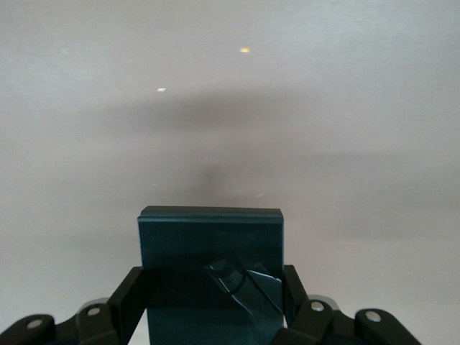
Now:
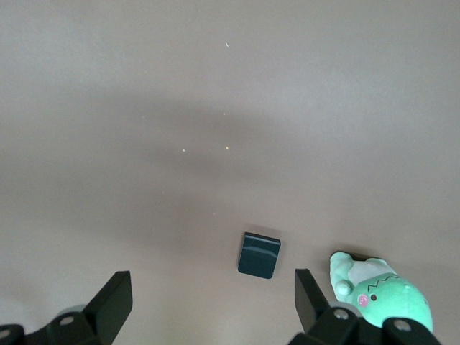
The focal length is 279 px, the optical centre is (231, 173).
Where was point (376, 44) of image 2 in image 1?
out of view
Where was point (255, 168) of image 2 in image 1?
[316, 72]
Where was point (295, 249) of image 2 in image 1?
[445, 217]
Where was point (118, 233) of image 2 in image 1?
[109, 274]
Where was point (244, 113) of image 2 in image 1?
out of view
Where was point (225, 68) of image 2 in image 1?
out of view
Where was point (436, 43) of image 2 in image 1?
out of view
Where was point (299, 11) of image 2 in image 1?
out of view
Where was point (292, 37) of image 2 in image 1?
out of view
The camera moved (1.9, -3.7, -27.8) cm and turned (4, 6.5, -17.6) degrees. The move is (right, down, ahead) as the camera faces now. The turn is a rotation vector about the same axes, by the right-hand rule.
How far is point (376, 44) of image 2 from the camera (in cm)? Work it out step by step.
Match in image 1: out of view, so can't triangulate
Depth by eye ≈ 44.2 cm
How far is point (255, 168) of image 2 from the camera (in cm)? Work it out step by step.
Match in image 1: (316, 72)
Lens distortion: small
Corrected for the turn = (316, 72) rotated by (-4, -6.5, 17.6) degrees = (304, 120)
Shift in x = 304 − 255 = 49 px
Pixels from centre = 304 − 231 = 73 px
Depth = (focal length × move right − pixels from centre × move ahead) / shift = (279 × 1.9 − 73 × (-27.8)) / 49 = (530.1 − (-2029.4)) / 49 = 2559.5 / 49 = 52.2 cm
